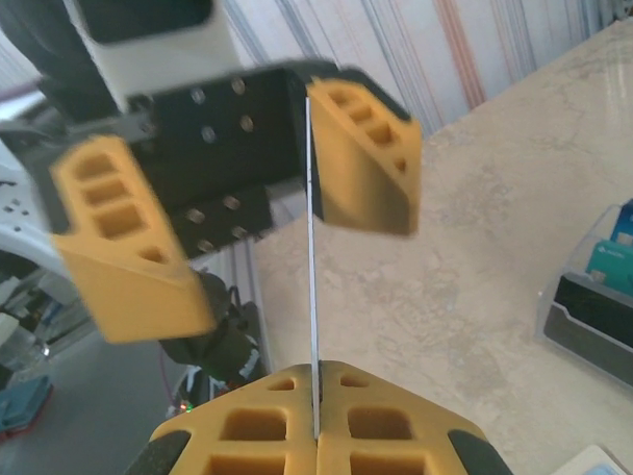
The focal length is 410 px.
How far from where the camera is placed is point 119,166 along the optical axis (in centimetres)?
11.5

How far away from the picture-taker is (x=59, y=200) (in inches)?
4.08

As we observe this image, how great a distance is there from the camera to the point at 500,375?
0.351 metres

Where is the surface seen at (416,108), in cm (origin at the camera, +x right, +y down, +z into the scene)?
(18.0, -23.0, 73.1)

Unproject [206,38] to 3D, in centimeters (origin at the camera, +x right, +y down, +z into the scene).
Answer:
(-3.9, -7.1, 14.5)

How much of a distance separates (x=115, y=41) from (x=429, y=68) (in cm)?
66.1

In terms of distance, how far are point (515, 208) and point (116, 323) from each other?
1.557 feet

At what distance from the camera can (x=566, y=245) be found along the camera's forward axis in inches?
16.13

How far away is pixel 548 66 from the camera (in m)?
0.667

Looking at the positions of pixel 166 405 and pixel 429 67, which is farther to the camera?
pixel 429 67

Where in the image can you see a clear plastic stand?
(601,300)

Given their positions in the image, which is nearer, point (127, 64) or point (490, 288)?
point (127, 64)

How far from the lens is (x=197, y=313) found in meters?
0.094

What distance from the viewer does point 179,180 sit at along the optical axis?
0.158 m

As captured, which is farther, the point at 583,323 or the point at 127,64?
the point at 583,323

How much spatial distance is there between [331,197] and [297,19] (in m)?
0.560

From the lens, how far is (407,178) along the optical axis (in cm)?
12.0

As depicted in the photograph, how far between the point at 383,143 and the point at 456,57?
66.3cm
